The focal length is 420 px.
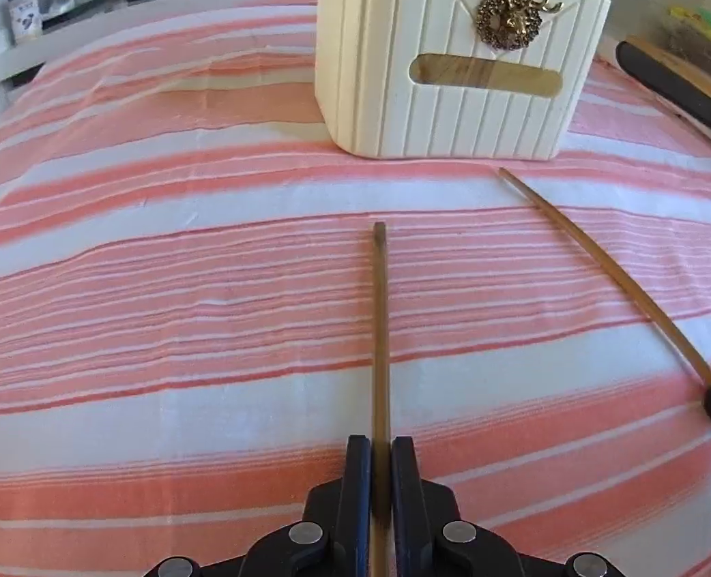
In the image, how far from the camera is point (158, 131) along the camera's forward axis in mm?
255

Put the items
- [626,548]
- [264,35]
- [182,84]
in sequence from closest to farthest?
[626,548], [182,84], [264,35]

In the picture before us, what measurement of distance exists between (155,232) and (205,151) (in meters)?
0.076

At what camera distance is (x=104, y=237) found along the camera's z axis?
0.600 feet

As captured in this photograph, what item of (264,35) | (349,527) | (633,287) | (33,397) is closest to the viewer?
(349,527)

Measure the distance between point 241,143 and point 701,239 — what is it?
1.040 ft

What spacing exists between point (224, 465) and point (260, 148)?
0.185m

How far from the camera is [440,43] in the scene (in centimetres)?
18.7

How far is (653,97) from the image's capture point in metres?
0.457

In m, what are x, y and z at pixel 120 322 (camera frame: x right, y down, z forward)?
(-0.094, 0.011, 0.150)

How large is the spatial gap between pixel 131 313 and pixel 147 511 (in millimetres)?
80

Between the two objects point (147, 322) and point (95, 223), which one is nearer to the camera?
point (147, 322)

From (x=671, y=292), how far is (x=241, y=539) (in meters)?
0.231

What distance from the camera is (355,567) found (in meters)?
0.064

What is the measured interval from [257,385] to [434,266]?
3.50 inches

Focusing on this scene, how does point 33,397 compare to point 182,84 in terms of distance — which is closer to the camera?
point 33,397

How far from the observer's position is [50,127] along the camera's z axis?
287mm

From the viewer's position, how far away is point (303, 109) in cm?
27.9

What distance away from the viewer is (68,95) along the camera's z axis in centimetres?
34.3

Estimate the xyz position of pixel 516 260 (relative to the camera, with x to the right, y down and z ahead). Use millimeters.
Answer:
(74, -14, 185)

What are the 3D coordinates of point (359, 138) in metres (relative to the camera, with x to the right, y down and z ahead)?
(0.001, -0.086, 0.229)

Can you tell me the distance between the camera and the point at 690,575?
0.086 metres

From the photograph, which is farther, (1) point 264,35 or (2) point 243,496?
(1) point 264,35
